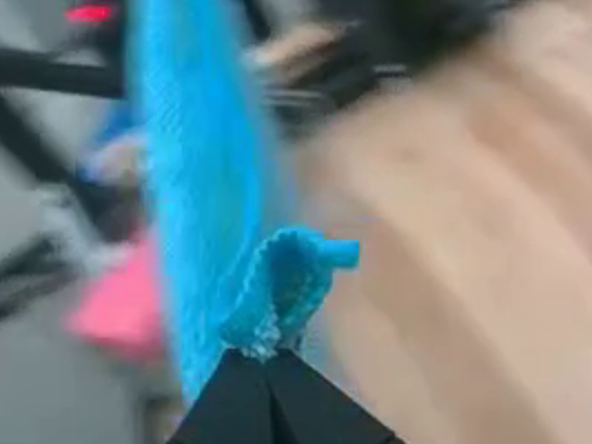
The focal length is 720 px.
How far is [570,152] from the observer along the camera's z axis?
0.567 meters

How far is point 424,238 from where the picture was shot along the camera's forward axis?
0.569 metres

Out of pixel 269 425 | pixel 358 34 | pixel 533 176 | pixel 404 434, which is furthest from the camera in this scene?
pixel 358 34

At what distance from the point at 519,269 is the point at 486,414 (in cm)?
10.9

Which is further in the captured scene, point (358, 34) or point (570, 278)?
point (358, 34)

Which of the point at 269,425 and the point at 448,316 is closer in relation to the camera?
the point at 269,425

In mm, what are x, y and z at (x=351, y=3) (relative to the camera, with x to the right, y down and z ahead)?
(47, -200, 683)

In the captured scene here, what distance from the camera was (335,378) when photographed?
1.694 ft

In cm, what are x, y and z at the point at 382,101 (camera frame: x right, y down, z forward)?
(7.7, -11.2, 69.5)

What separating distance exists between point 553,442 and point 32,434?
1578mm

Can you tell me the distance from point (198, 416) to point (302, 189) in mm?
586

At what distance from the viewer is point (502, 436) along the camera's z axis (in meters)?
0.445

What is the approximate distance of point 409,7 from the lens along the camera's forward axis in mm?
674

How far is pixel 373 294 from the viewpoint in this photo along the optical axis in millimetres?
553

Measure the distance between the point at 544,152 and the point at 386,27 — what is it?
19.5 centimetres

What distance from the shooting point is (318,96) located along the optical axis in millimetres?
708

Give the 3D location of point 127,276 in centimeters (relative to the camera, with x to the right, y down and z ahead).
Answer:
(-12.8, 4.1, 53.1)

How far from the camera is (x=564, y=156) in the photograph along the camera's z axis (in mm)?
565

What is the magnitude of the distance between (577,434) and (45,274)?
1.654 feet

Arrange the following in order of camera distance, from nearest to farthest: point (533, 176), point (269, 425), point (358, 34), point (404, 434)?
point (269, 425)
point (404, 434)
point (533, 176)
point (358, 34)

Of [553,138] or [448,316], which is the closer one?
[448,316]

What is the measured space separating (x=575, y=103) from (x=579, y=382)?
24.1 cm

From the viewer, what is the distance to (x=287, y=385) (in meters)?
0.091
